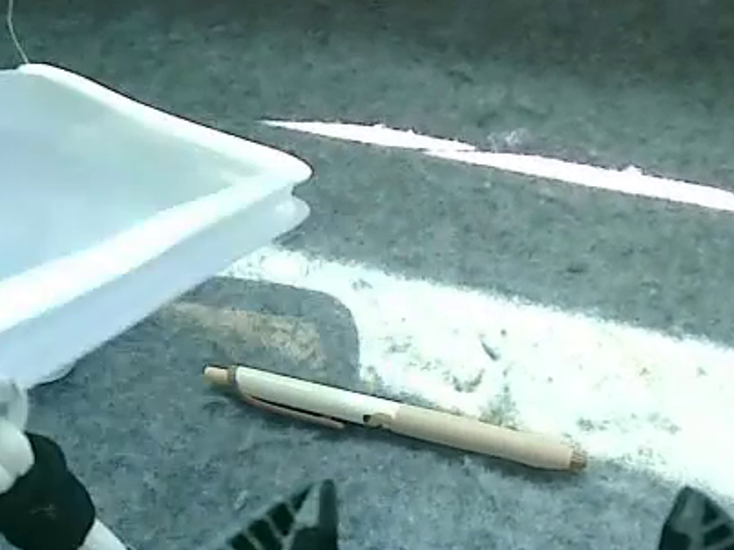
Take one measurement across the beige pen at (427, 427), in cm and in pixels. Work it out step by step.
Physical size ~ 14.4 cm
Endpoints: (205, 378), (584, 463)
Size in pixels = sqrt((584 - 205)**2 + (463 - 378)**2) = 388 px
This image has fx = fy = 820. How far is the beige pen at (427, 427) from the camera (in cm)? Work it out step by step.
Depth = focal length * physical size / size in pixels = 820 * 14.4 / 388 = 30.4 cm
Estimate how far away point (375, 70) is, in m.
0.41
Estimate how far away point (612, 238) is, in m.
0.34
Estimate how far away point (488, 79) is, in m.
0.40
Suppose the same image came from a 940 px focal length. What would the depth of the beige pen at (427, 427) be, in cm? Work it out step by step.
Depth = focal length * physical size / size in pixels = 940 * 14.4 / 388 = 34.9 cm
